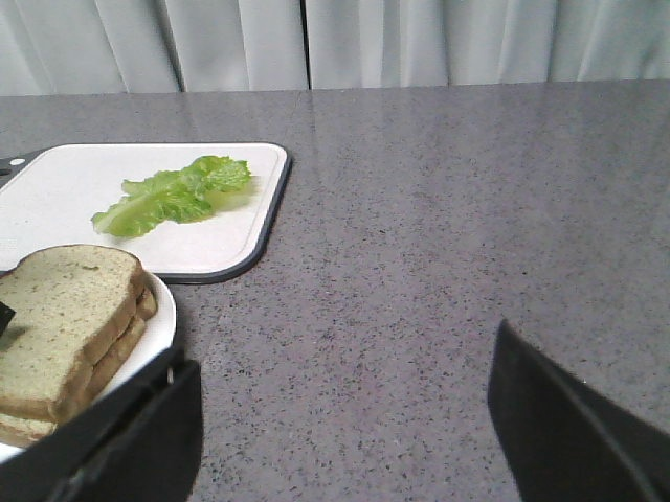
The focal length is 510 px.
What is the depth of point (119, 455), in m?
0.080
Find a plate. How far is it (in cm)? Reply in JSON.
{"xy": [157, 339], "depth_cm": 36.4}
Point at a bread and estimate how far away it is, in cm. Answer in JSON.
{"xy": [75, 328], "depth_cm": 33.4}
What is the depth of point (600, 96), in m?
0.678
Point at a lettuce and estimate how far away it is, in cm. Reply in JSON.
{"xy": [178, 196], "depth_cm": 49.7}
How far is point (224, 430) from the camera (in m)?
0.316
